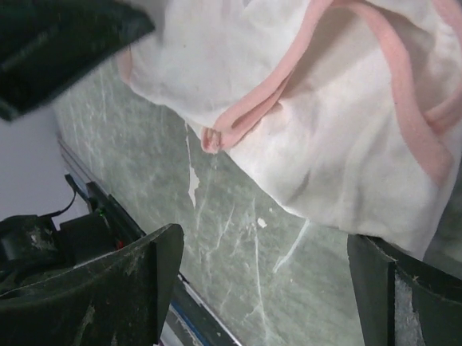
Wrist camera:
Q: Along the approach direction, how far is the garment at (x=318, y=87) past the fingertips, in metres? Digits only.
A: 0.031
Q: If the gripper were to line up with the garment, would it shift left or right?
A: right
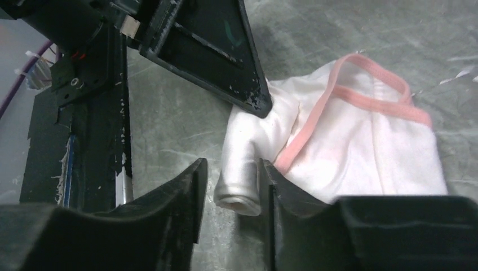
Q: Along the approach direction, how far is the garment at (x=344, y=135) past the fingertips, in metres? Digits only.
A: 0.018
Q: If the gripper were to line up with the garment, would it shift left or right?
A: right
